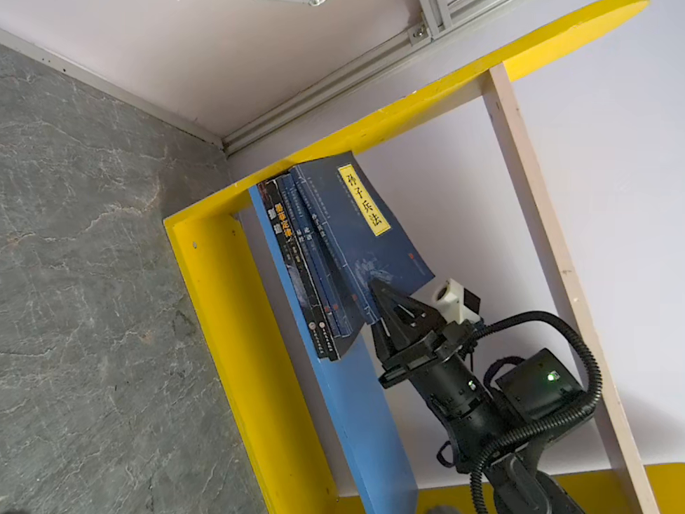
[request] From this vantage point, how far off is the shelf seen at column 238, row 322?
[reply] about 68.0 centimetres
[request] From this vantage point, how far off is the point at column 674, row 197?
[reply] about 73.3 centimetres
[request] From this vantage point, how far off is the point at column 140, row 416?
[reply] about 45.4 centimetres
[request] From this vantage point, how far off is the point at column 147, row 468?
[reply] about 44.1 centimetres
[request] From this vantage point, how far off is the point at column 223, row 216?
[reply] about 72.9 centimetres
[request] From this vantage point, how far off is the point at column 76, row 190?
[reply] about 46.3 centimetres
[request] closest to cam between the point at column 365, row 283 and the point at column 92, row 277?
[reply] the point at column 92, row 277
